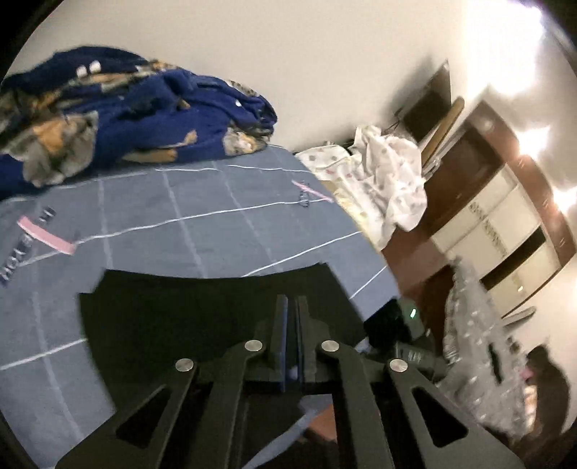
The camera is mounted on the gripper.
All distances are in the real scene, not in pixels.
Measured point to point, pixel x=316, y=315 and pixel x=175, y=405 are 12.5 in apart.
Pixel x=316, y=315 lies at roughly 13.6 in from the camera.
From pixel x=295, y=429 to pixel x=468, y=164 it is 166.6 in.
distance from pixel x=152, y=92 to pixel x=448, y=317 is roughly 62.5 in
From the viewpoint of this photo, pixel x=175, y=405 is 1.8 in away.
